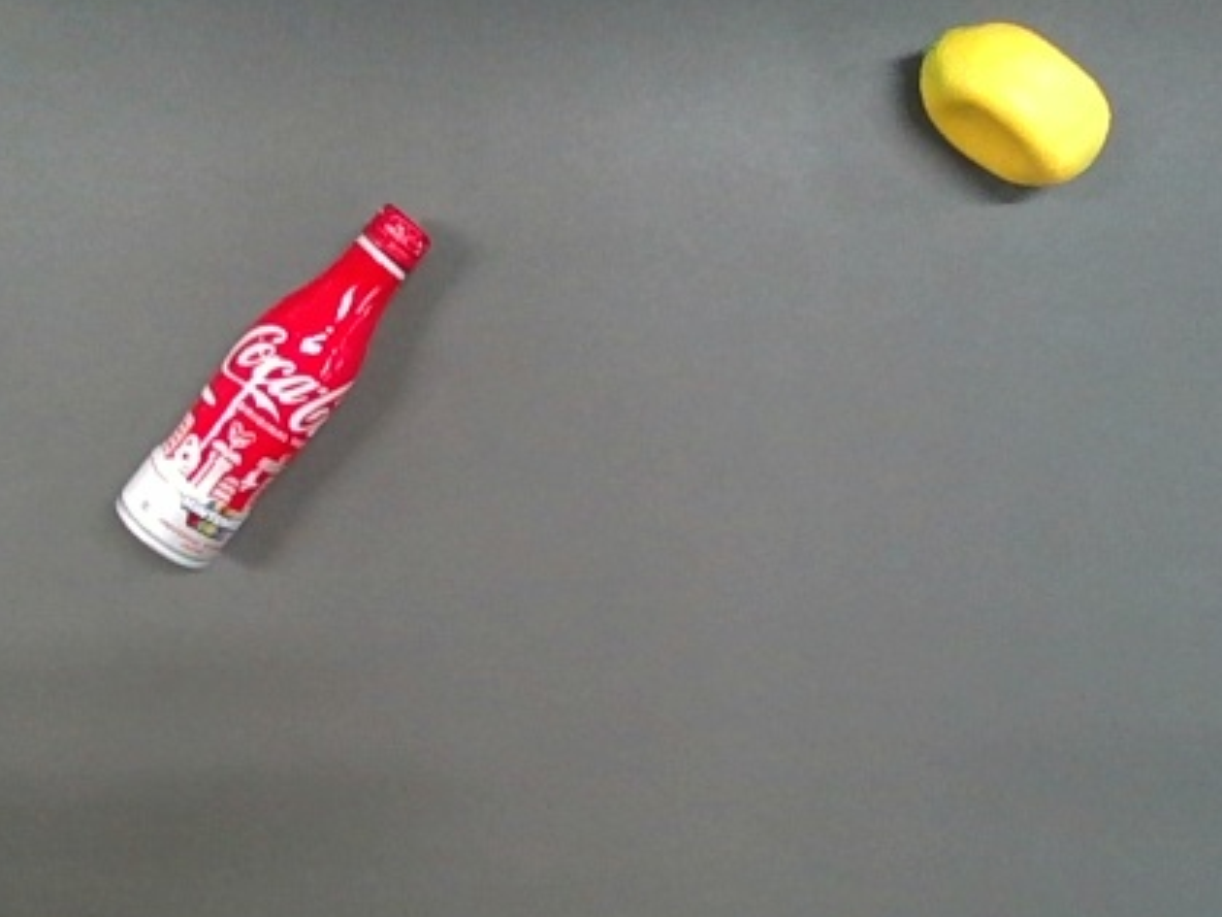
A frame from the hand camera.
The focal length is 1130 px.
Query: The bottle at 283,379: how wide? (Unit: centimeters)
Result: 5.0 centimeters
